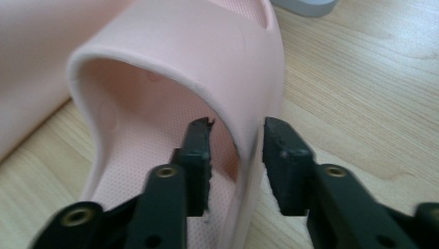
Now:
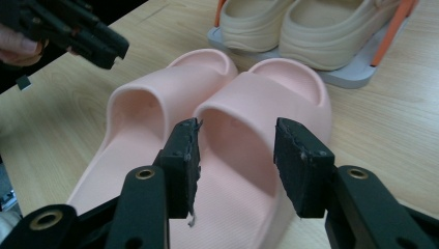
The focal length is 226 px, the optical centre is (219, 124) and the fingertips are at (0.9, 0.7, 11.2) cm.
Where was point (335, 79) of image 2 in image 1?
[292, 2]
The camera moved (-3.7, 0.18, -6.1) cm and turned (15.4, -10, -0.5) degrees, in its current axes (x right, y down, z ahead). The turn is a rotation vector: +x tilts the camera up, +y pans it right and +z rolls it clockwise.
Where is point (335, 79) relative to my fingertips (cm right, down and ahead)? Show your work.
Match in image 1: (292, 2)
Lens distortion: small
Corrected for the turn = (292, 2) rotated by (-15.4, 10, 0.5) degrees = (329, 67)
Parallax in y = 67 - 79 = -12 px
Pixels from centre = 67 - 124 = -57 px
Depth = (focal length · move down - pixels from centre · move ahead) / parallax = (226 · 0.18 - (-57) · (-6.1)) / (-12) = (40.68 - 347.7) / (-12) = -307.02 / (-12) = 25.6 cm
Right of the camera ≈ 13.4 cm
Down from the camera ≈ -5.1 cm
Offset = (right, down, depth) - fingertips = (13.4, -5.1, 25.6) - (0.9, 0.7, 11.2) = (12.5, -5.8, 14.4) cm
Between the fingers? no
